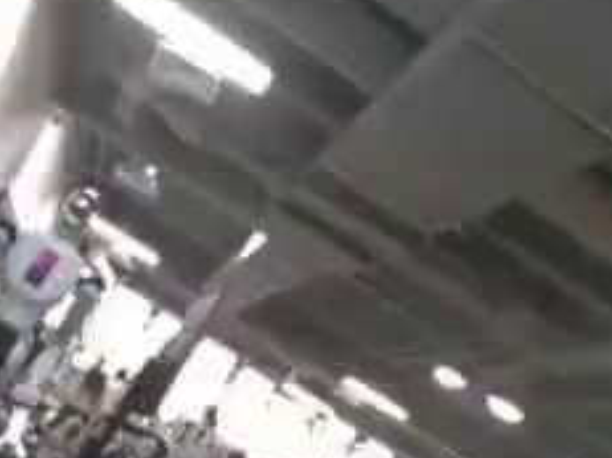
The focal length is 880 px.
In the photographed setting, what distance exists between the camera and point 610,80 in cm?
372.3

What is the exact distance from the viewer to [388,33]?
5.59 meters

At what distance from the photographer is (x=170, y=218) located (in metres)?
8.43

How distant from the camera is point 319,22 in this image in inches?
219.26
